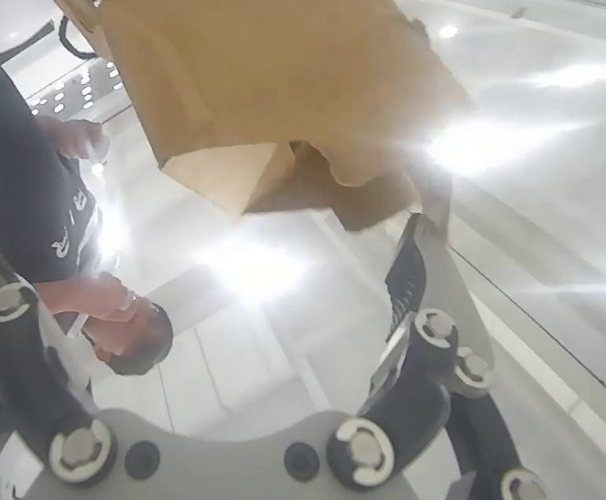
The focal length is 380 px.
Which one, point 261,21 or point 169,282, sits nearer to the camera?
point 261,21

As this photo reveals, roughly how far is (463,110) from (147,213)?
7.00 m

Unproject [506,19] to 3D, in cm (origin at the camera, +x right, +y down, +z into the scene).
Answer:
(259.0, -289.4, 485.1)

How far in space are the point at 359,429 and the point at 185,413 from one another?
6.02 metres

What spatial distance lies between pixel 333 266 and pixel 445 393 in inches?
229.50

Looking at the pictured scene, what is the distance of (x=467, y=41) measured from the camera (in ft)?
16.98

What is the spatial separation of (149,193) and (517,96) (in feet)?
18.51

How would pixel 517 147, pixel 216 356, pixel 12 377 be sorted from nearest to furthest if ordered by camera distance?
pixel 12 377
pixel 517 147
pixel 216 356

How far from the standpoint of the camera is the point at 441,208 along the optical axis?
130 millimetres

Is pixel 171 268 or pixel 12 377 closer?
pixel 12 377

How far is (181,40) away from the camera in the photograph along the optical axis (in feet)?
0.34

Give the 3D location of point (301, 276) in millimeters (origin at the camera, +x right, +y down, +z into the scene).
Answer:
(-39, 393, 5943)

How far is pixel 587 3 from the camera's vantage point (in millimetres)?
4196

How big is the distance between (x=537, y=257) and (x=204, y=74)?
4933 millimetres

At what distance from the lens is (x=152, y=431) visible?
62 millimetres

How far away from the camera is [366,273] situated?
575.5 centimetres

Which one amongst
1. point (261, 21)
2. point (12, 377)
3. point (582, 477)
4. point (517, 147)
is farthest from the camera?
point (517, 147)

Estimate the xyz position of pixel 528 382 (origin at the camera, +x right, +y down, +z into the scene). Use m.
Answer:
(2.228, 1.302, 4.310)

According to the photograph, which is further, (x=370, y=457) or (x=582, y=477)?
(x=582, y=477)

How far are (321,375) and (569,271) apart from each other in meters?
2.99

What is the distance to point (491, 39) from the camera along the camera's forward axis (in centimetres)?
496.3

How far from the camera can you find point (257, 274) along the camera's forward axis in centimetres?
608.7

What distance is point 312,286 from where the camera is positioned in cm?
583.9
